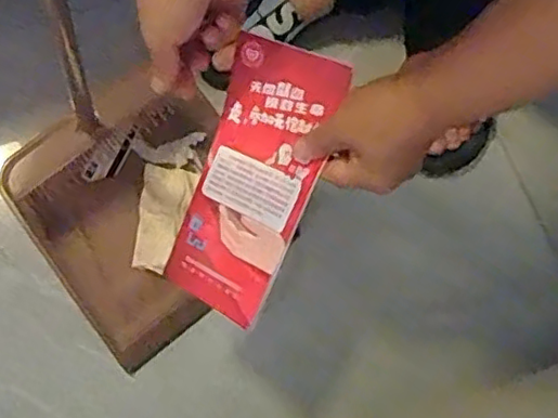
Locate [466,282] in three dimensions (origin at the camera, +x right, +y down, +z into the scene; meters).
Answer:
(0.229, 0.089, 0.885)

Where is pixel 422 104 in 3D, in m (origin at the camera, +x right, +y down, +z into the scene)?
(0.082, -0.062, 0.403)

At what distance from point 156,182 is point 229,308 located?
0.278m

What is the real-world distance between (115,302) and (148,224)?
0.093 metres

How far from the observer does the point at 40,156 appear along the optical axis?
0.648m

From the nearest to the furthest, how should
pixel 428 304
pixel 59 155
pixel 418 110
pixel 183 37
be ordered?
pixel 418 110 → pixel 183 37 → pixel 59 155 → pixel 428 304

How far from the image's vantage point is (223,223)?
525 mm

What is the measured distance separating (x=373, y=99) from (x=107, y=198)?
0.396 metres

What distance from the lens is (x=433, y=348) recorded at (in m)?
0.838

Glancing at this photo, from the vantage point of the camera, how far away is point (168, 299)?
28.80 inches

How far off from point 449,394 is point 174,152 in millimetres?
411

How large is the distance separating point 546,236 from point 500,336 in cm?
14.5

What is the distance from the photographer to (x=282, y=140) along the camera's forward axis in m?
0.509

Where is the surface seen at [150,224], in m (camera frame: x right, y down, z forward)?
(-0.144, 0.018, 0.737)

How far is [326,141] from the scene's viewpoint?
18.30 inches

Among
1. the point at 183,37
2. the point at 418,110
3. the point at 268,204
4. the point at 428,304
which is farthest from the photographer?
the point at 428,304

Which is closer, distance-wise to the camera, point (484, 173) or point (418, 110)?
point (418, 110)

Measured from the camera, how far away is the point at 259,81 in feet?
1.648

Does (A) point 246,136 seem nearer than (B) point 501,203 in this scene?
Yes

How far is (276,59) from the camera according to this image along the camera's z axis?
488mm

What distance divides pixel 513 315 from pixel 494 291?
0.036 metres

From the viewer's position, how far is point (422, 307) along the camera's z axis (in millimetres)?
873

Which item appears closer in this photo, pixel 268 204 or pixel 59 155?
pixel 268 204
